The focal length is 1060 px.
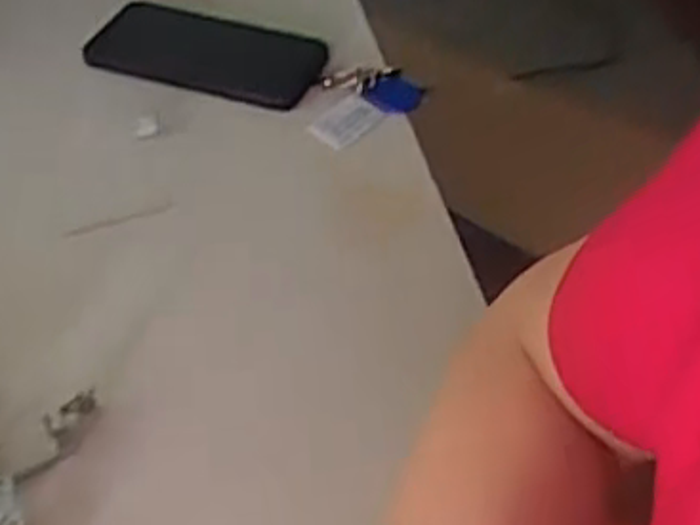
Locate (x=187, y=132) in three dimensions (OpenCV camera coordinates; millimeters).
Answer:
(-112, -89, 733)

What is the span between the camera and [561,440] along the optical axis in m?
0.43

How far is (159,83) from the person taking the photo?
2.403 feet

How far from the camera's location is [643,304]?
0.36 metres

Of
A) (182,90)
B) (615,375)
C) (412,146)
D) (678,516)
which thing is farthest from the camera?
(412,146)

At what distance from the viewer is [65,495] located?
50.9 cm

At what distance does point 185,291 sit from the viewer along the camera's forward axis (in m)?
0.63

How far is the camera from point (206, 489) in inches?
21.74

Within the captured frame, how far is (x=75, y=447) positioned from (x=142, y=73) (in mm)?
319

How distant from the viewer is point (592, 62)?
7.213 ft

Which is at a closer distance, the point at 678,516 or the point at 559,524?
the point at 678,516

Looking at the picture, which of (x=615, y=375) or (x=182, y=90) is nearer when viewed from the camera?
(x=615, y=375)

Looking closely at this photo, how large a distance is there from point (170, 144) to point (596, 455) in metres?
0.41

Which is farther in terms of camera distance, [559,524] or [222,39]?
[222,39]

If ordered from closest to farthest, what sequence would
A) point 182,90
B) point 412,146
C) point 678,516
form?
point 678,516 → point 182,90 → point 412,146

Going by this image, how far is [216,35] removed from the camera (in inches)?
30.97

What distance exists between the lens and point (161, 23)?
78.8 centimetres

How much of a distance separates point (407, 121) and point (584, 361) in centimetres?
39.4

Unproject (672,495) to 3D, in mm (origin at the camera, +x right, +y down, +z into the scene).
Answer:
(100, 72, 326)

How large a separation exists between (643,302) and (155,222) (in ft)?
1.18

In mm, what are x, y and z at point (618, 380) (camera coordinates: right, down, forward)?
(94, 41, 366)

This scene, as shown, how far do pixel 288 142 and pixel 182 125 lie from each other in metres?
0.09
